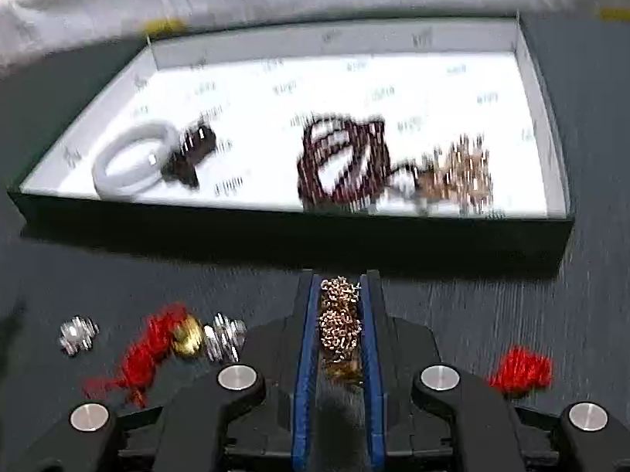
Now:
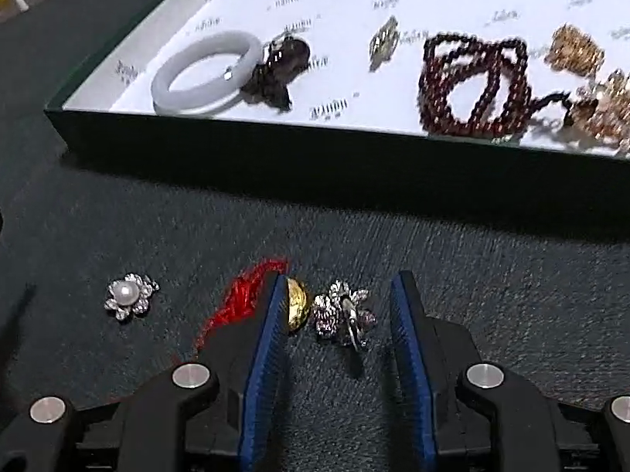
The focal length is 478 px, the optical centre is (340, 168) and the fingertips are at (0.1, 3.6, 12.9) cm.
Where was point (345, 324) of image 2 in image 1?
[227, 350]
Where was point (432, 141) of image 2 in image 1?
[303, 210]
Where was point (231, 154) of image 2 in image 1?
[151, 226]
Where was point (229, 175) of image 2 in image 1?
[152, 242]
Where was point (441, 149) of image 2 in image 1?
[310, 216]
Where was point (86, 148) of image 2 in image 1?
[41, 222]
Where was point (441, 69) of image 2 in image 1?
[317, 149]
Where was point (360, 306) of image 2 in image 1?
[238, 334]
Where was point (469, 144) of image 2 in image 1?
[331, 212]
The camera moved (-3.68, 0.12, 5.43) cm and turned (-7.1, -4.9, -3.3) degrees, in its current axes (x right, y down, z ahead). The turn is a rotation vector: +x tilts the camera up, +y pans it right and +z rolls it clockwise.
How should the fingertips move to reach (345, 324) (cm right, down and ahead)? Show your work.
In image 1: (227, 350)
Lens distortion: too large to triangulate
Estimated depth: about 14.7 cm
Right of the camera: about 0.2 cm
Down from the camera: about 5.0 cm
Offset = (right, down, depth) - fingertips = (0.2, 5.0, 14.7) - (0.1, 3.6, 12.9) = (0.1, 1.4, 1.8) cm
Between the fingers? maybe
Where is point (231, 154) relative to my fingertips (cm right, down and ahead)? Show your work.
In image 1: (151, 226)
Lens distortion: too large to triangulate
Estimated depth: about 19.5 cm
Right of the camera = (x - centre x) * depth / focal length = (231 - 340) * 19.5 / 478 = -4.4 cm
Down from the camera = (y - centre y) * depth / focal length = (154 - 168) * 19.5 / 478 = -0.6 cm
Offset = (right, down, depth) - fingertips = (-4.4, -0.6, 19.5) - (0.1, 3.6, 12.9) = (-4.5, -4.2, 6.6) cm
Between the fingers? no
